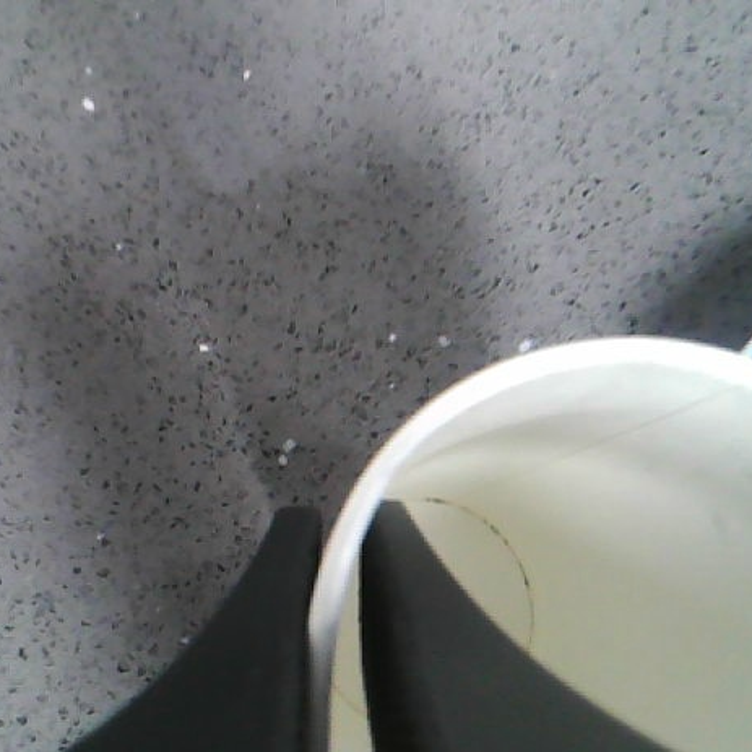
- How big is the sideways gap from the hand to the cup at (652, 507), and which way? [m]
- right 0.053 m
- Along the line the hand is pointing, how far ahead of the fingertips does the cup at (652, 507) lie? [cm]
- 1.6 cm
